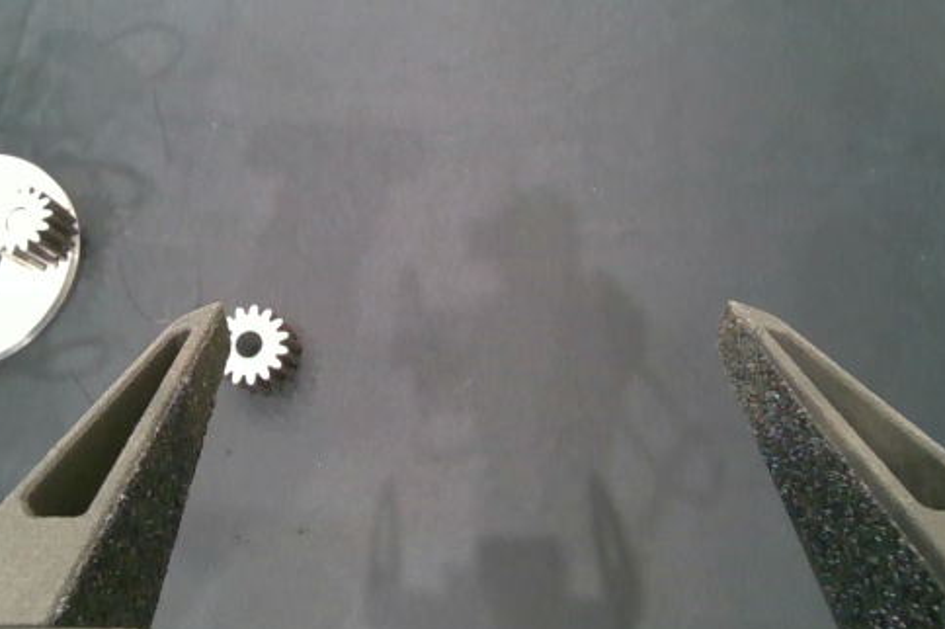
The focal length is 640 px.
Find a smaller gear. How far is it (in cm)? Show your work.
Location: (264, 352)
Edges: (261, 391), (264, 309)
Apparent span = √((264 - 261)² + (391 - 309)²) = 82 px
Actual span ≈ 4.3 cm
Distance from the camera = focal length × actual span / apparent span = 640 × 4.3 / 82 = 33.6 cm
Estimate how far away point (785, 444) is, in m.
0.10
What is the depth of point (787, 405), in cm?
10.0
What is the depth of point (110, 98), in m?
0.41
